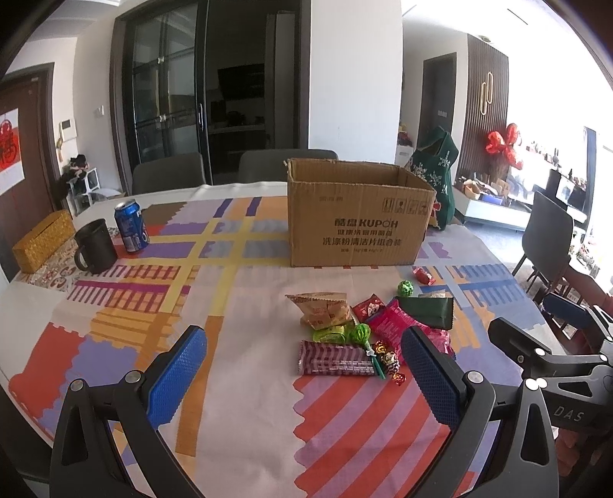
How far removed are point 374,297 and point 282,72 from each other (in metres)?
1.656

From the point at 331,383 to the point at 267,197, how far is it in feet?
1.826

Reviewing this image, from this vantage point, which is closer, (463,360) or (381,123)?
(463,360)

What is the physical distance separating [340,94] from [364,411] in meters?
1.559

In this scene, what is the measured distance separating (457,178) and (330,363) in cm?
277.0

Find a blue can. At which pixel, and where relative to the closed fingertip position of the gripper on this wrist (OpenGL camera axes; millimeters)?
[131,226], offset (-362, 107, -263)

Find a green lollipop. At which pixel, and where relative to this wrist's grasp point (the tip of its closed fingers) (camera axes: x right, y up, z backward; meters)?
(359,333), offset (0.066, -0.052, -0.133)

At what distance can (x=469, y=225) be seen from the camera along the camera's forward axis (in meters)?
2.190

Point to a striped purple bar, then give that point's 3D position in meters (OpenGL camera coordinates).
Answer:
(335, 357), at (0.036, -0.111, -0.252)

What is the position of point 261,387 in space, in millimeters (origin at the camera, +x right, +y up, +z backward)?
(-46, -137, -227)

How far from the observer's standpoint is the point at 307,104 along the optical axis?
1.233 meters

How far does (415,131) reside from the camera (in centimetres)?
299.8

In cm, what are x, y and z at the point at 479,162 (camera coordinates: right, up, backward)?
(202.9, 113.5, -199.4)

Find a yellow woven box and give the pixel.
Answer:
[42, 241]

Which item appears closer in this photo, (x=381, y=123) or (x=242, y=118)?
(x=381, y=123)

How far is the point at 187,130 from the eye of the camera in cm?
140.6

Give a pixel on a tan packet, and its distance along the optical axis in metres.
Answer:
(322, 307), 0.249 metres

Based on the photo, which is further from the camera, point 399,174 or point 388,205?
point 399,174

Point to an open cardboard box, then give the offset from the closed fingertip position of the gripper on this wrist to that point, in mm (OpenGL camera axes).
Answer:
(358, 218), offset (81, 97, -212)

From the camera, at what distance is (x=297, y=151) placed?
799 millimetres

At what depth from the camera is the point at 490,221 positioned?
2035 mm

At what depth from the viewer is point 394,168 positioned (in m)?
0.434

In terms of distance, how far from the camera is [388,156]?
4.712 feet
